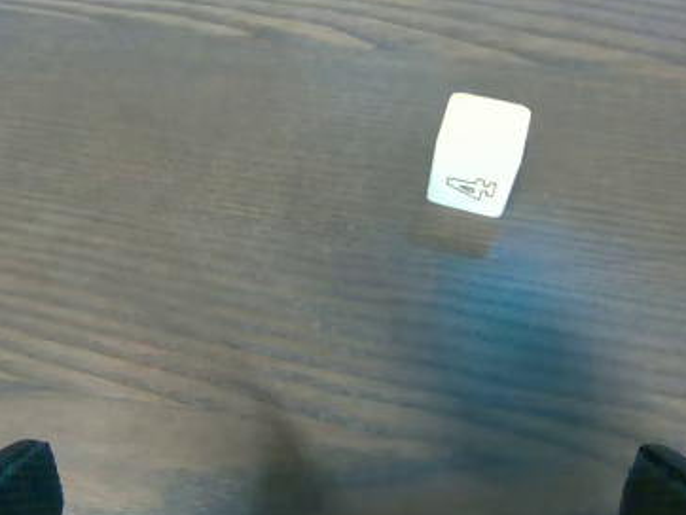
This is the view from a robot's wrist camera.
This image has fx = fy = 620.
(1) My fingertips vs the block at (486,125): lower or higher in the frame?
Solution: Lower
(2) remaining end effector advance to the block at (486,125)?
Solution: Approx. 14.3 cm
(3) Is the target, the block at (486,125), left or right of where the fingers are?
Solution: Right
